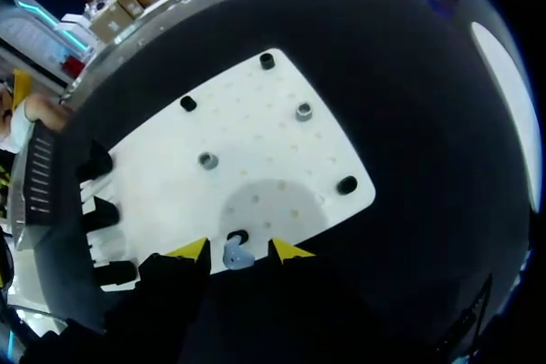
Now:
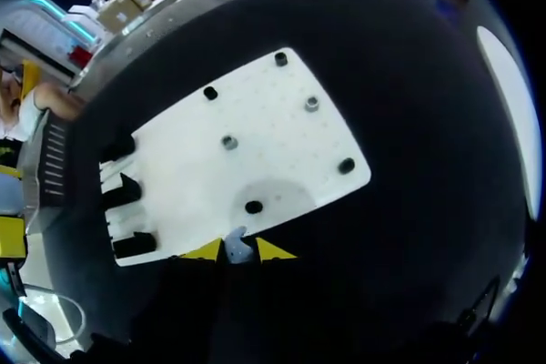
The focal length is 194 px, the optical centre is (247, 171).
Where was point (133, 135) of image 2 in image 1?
[110, 152]
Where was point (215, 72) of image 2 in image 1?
[197, 78]
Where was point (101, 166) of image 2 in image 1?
[81, 185]
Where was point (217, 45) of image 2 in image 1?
[199, 51]
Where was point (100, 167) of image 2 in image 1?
[81, 186]
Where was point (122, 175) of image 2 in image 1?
[96, 198]
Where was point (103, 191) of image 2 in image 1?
[83, 212]
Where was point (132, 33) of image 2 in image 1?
[124, 42]
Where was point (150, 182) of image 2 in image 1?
[128, 204]
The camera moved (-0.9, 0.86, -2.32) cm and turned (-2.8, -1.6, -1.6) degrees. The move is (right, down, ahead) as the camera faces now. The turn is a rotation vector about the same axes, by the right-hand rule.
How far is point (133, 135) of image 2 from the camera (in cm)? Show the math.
Match in image 1: (110, 152)
Lens distortion: too large to triangulate
Depth by eye ≈ 21.1 cm
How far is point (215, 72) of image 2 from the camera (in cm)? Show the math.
Match in image 1: (197, 78)
Lens distortion: too large to triangulate
Depth by eye ≈ 19.8 cm
